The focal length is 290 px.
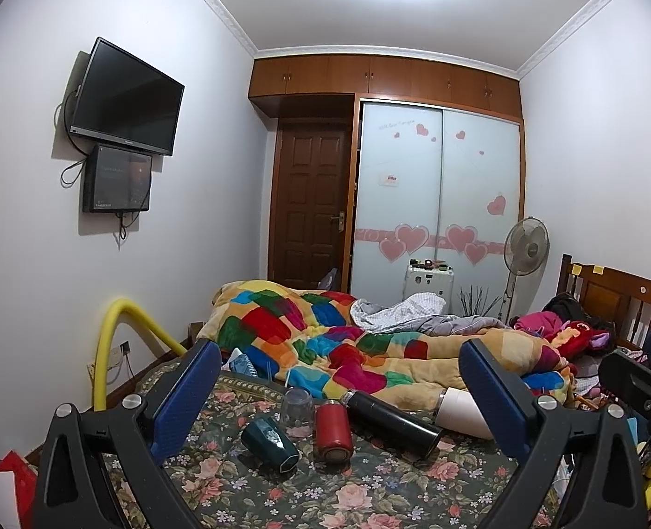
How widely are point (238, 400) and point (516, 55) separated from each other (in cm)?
296.1

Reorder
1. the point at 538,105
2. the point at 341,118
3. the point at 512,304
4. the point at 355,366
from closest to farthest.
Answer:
the point at 355,366 → the point at 538,105 → the point at 512,304 → the point at 341,118

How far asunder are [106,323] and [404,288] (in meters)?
2.01

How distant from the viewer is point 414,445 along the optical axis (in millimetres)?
399

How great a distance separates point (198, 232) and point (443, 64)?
2547 millimetres

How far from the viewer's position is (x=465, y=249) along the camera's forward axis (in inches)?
88.01

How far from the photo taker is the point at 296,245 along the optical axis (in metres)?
3.13

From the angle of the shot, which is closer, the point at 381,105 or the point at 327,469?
the point at 327,469

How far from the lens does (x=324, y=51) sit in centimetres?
210.6

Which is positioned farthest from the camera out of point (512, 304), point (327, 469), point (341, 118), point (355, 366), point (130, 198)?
point (341, 118)

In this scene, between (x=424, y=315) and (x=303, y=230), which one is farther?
(x=303, y=230)

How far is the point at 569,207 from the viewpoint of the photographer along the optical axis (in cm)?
137.3

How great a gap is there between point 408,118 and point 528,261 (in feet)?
5.01

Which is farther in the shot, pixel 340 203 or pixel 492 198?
pixel 340 203

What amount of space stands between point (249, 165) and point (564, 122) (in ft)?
9.12

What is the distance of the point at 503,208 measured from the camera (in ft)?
6.96

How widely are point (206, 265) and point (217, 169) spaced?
2.484 feet

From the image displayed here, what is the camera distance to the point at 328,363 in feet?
3.08

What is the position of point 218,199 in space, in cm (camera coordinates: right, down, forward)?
(-86.4, -51.7, 214.5)

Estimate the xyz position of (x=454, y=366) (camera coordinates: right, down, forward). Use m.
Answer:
(0.403, 0.325, 0.795)

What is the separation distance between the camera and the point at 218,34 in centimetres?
152.3

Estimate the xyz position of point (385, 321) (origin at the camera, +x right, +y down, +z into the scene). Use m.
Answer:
(0.262, 0.253, 1.216)

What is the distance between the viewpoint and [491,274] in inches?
86.98
